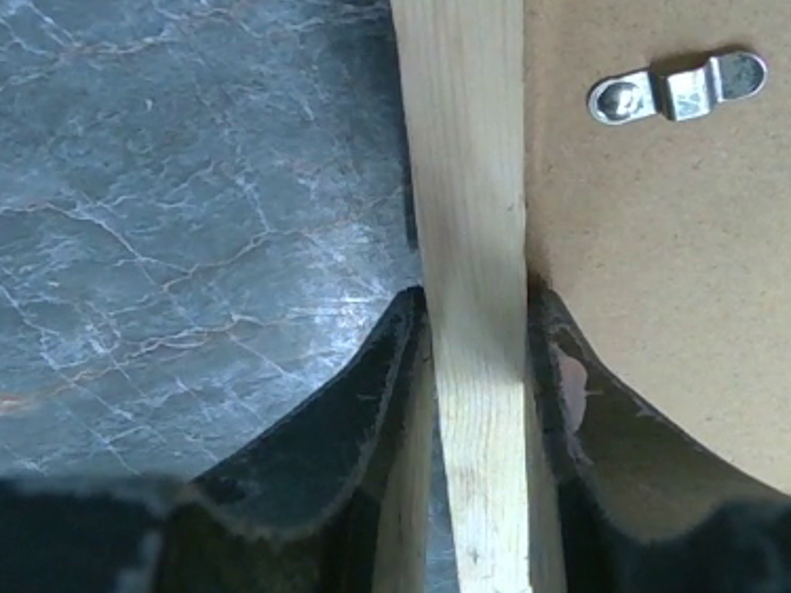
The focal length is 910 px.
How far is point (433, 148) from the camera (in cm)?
12.3
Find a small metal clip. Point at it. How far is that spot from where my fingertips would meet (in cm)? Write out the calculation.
Where the fingertips would meet: pixel (477, 311), depth ≈ 14.9 cm
Small metal clip: pixel (682, 93), depth ≈ 13.0 cm
Ahead = object depth − fingertip depth = 13.0 − 14.9 = -1.9 cm
Right of the fingertips ≈ 2.9 cm
Down from the fingertips ≈ -3.3 cm
Total distance = √(ahead² + right² + down²) = √((-1.9)² + 2.9² + (-3.3)²) = 4.8 cm
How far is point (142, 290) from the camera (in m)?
0.157
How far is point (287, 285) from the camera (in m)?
0.158
